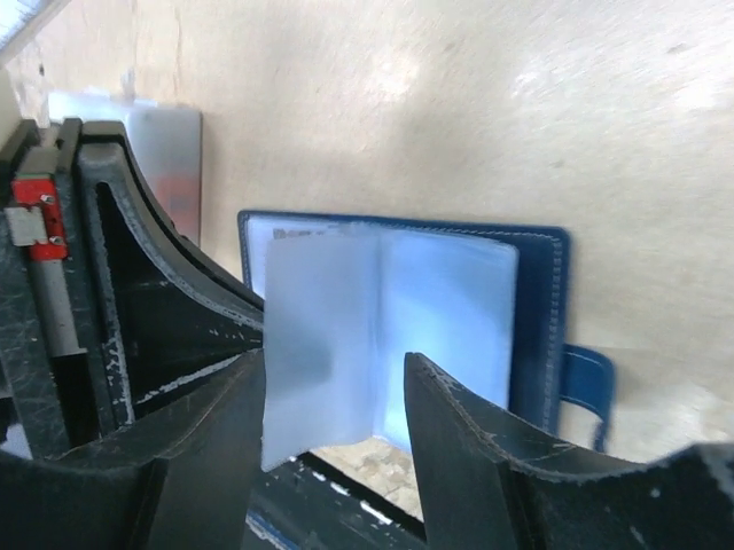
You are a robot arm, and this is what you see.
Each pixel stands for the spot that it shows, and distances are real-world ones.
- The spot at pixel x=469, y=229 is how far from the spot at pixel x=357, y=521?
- 165 millimetres.
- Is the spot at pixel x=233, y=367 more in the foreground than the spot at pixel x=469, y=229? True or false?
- True.
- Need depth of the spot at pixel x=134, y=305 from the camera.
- 147 millimetres.
